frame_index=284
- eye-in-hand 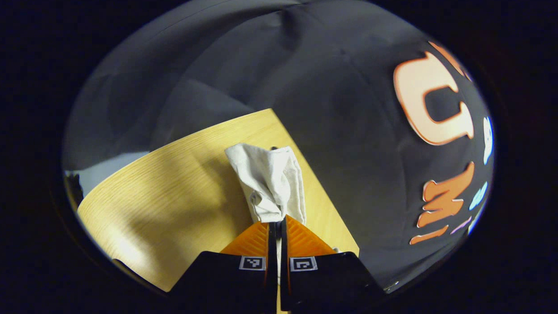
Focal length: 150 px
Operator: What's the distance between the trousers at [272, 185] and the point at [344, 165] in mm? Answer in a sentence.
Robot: It's about 401 mm.
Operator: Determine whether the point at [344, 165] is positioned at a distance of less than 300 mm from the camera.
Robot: nope
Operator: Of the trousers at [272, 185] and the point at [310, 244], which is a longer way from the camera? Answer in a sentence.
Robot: The trousers at [272, 185], it's more distant.
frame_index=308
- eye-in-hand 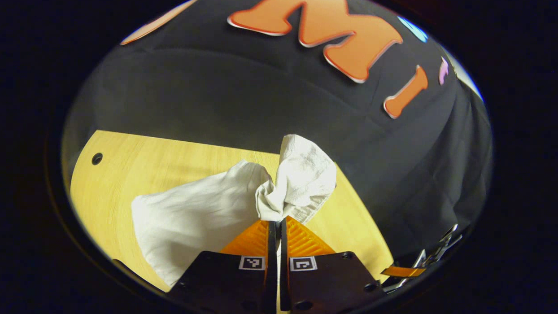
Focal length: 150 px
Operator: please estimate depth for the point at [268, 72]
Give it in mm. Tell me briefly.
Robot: Looks like 181 mm.
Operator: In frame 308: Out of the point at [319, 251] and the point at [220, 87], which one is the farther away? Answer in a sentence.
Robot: That would be the point at [220, 87].
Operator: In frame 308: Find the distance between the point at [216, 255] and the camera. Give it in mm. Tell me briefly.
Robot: Approximately 61 mm.
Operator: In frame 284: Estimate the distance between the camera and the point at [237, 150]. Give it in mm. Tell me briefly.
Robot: 149 mm or so.
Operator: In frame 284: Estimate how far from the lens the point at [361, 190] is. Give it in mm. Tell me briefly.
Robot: Close to 476 mm.
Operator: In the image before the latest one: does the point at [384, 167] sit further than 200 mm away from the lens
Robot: yep
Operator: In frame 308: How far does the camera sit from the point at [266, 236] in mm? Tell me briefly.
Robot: Looks like 96 mm.
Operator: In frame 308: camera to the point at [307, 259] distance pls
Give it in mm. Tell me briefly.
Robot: Maybe 60 mm.
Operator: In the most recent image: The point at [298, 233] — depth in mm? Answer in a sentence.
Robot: It's roughly 101 mm from the lens.
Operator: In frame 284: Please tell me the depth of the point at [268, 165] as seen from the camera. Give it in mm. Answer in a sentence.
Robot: I'd say 140 mm.
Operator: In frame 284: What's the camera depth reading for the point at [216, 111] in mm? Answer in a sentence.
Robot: It's roughly 395 mm from the lens.
